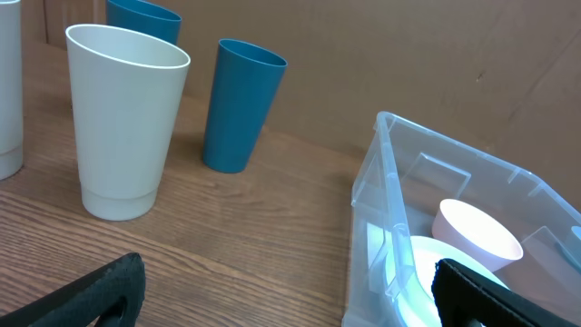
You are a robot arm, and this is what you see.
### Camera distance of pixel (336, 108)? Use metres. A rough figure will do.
0.59

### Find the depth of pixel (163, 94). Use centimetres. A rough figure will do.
23

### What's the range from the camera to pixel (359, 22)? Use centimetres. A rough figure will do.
51

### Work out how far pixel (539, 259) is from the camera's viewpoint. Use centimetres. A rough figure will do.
39

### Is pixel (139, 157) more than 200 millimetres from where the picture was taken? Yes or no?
Yes

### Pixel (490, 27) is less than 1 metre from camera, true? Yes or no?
Yes

